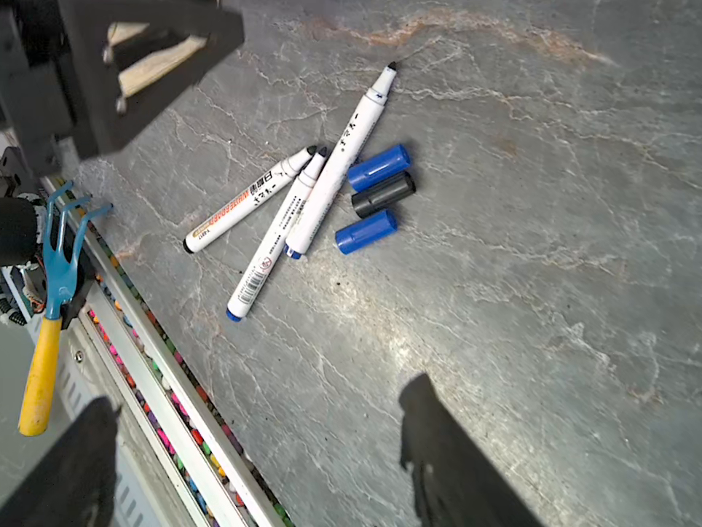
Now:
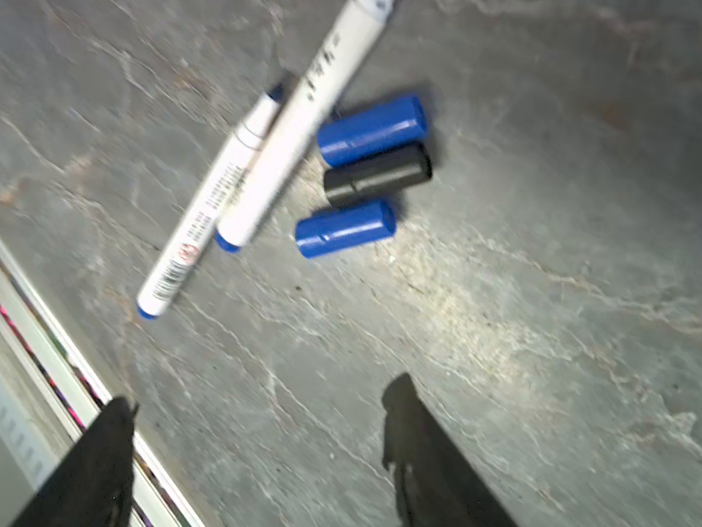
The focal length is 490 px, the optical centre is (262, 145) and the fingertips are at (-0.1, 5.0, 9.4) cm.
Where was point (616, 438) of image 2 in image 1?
[543, 352]
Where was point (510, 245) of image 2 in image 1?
[465, 230]
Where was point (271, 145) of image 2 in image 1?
[320, 183]
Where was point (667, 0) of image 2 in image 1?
[522, 85]
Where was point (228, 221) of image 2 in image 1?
[292, 237]
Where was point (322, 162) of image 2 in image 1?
[351, 192]
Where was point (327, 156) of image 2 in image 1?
[353, 185]
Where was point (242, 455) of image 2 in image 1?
[299, 433]
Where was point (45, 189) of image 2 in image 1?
[161, 241]
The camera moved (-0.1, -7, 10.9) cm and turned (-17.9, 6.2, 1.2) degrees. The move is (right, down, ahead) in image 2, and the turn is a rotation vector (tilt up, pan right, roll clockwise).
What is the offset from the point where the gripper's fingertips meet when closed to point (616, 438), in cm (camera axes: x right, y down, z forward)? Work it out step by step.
Same point in image 1: (543, 352)
Lens distortion: small
Corrected for the turn = (543, 352) rotated by (17.9, -6.2, -1.2) degrees = (462, 177)
Disparity in y = 177 - 438 = -261 px
Pixels from centre = 177 - 145 = 32 px
Depth = (focal length · move down - pixels from centre · move ahead) / disparity = (490 · (-7) - 32 · 10.9) / (-261) = (-3430 - 348.8) / (-261) = -3778.8 / (-261) = 14.5 cm
Right of the camera ≈ 10.5 cm
Down from the camera ≈ 8.1 cm
From the fingertips = (right, down, depth) - fingertips = (10.5, 8.1, 14.5) - (-0.1, 5.0, 9.4) = (10.6, 3.1, 5.1) cm
If I closed now, would that point be between the fingertips? no
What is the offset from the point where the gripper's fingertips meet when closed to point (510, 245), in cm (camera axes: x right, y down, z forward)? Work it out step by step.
Same point in image 1: (465, 230)
Lens distortion: small
Corrected for the turn = (465, 230) rotated by (17.9, -6.2, -1.2) degrees = (404, 72)
Disparity in y = 72 - 245 = -173 px
Pixels from centre = 72 - 145 = -73 px
Depth = (focal length · move down - pixels from centre · move ahead) / disparity = (490 · (-7) - (-73) · 10.9) / (-173) = (-3430 - (-795.7)) / (-173) = -2634.3 / (-173) = 15.2 cm
Right of the camera ≈ 7.7 cm
Down from the camera ≈ 2.9 cm
From the fingertips = (right, down, depth) - fingertips = (7.7, 2.9, 15.2) - (-0.1, 5.0, 9.4) = (7.8, -2.1, 5.8) cm
If I closed now, would that point be between the fingertips? no
